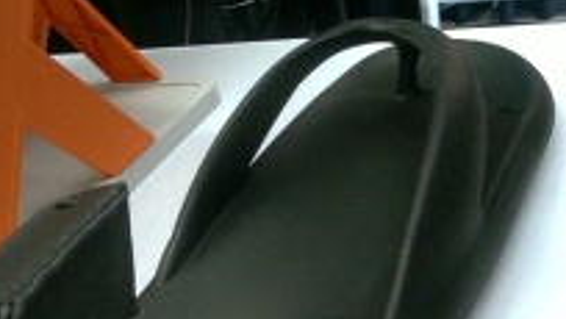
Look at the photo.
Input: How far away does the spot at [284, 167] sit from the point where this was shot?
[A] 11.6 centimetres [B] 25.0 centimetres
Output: B
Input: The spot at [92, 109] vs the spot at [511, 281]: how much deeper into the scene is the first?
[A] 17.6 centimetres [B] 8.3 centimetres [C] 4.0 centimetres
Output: B
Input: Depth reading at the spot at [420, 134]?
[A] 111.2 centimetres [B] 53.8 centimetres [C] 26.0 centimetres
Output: C
